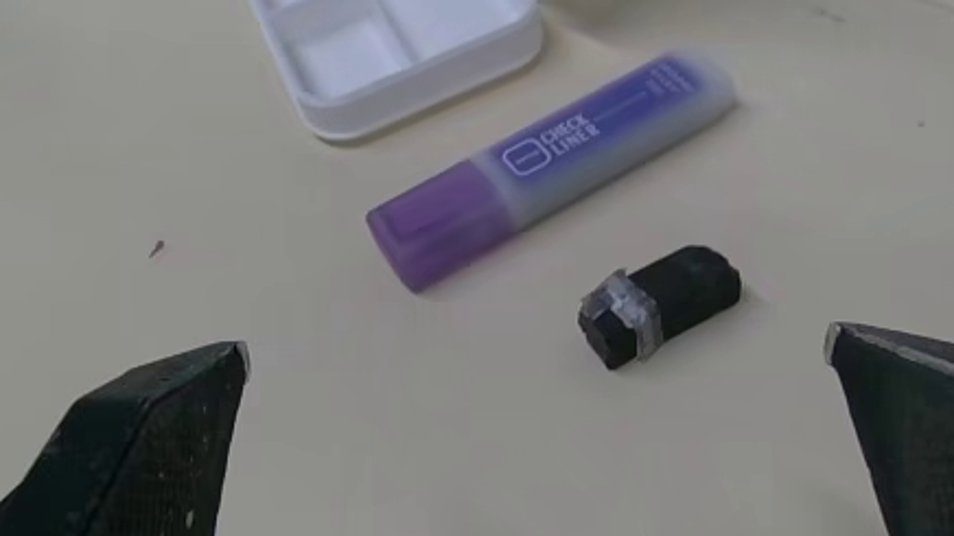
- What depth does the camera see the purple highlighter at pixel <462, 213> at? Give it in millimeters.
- 240 mm
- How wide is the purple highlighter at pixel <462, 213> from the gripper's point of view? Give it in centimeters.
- 2.5 cm
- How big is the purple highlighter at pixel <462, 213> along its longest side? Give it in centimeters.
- 11.3 cm
